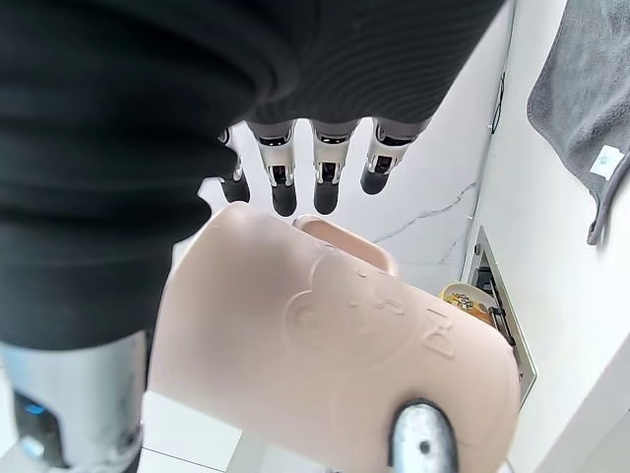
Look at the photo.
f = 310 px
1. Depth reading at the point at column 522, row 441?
Around 41.6 centimetres.
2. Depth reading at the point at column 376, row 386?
Around 10.6 centimetres.
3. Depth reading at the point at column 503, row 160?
Around 59.4 centimetres.
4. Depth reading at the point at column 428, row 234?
Around 84.7 centimetres.
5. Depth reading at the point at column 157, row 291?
Around 6.3 centimetres.
